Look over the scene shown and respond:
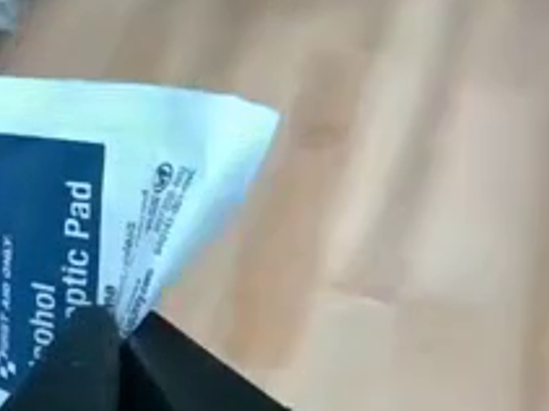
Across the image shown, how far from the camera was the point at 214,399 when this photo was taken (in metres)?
0.08

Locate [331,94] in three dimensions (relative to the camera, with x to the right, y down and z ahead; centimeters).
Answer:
(3.0, -6.5, 52.5)

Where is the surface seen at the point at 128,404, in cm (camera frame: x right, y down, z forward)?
(-1.5, 2.1, 8.8)

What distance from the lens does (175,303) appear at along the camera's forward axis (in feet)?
1.46

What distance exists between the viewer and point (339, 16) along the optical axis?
568 millimetres

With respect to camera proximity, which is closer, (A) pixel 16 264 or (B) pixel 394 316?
(A) pixel 16 264

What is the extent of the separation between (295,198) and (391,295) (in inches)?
3.08

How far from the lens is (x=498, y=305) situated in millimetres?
425

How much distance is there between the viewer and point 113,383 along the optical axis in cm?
8.1

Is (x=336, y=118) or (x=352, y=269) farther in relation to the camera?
(x=336, y=118)

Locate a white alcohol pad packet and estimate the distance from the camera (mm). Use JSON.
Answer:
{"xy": [97, 240], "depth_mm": 107}

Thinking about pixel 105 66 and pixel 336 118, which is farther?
pixel 105 66

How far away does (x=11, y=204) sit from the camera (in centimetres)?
10.8

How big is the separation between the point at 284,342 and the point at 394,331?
0.05 m

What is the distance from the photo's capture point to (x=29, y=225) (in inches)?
4.27

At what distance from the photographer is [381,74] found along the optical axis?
530 millimetres

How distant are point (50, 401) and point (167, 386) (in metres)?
0.01

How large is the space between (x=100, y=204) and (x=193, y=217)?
0.040 ft
